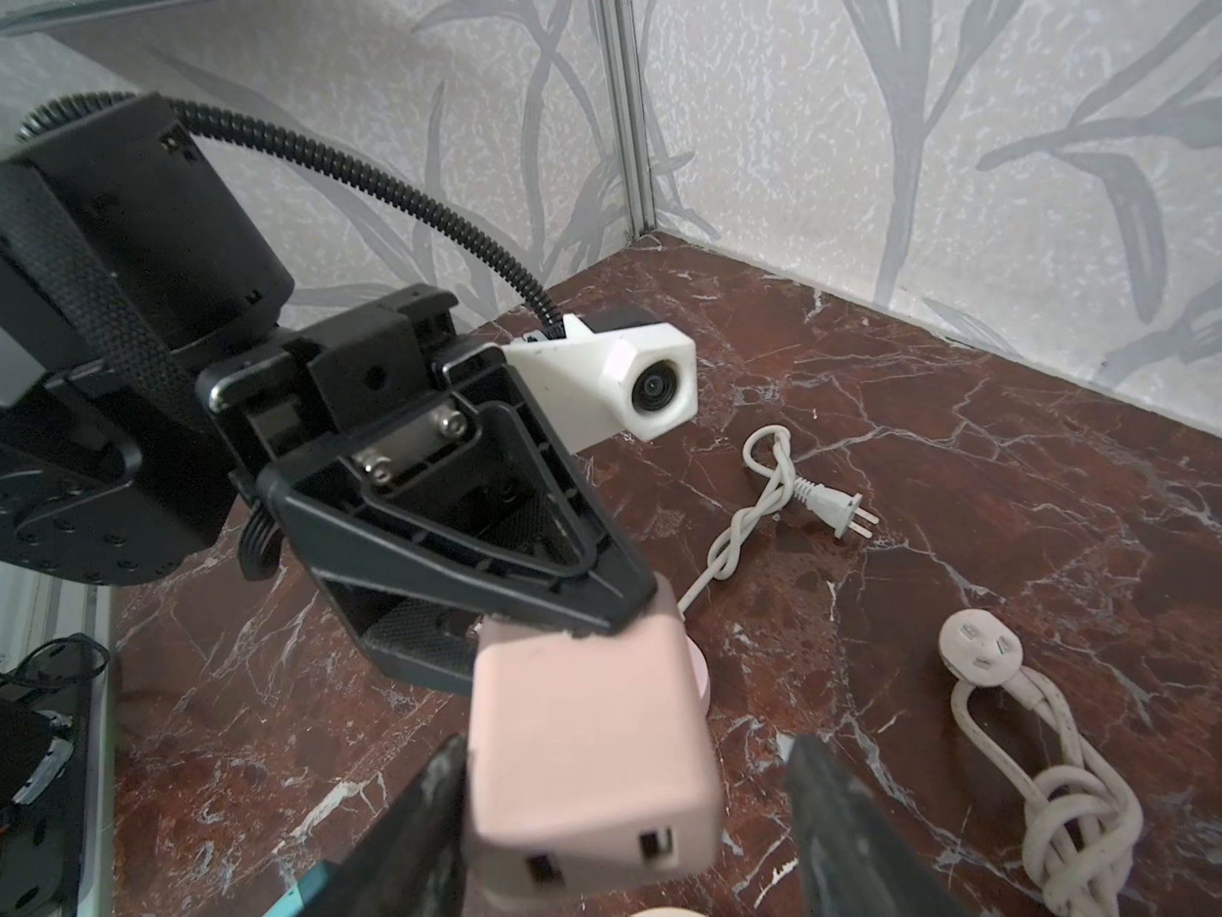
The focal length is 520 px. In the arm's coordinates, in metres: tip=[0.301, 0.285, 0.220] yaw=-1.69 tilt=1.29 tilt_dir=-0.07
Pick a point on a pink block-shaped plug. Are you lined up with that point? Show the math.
Pink block-shaped plug: pixel (586, 740)
Where the gripper would land if lowered straight down: (619, 757)
Gap right in the image: about -0.004 m
Gap up in the image: about -0.001 m
Image right, in the arm's axes = (cos(yaw), sin(yaw)) = (cos(-1.69), sin(-1.69)) = (-0.119, -0.993)
Image up, in the arm's axes = (-sin(yaw), cos(yaw)) = (0.993, -0.119)
Move = gap right * image right + gap up * image up = -0.004 * (-0.119, -0.993) + (-0.001) * (0.993, -0.119) = (-0.001, 0.004) m
New position = tip + move = (0.301, 0.285) + (-0.001, 0.004) = (0.300, 0.289) m
Length of the move = sqrt((-0.001)^2 + 0.004^2) = 0.004 m
Lined up (within 0.02 m)? 0.004 < 0.02, so yes
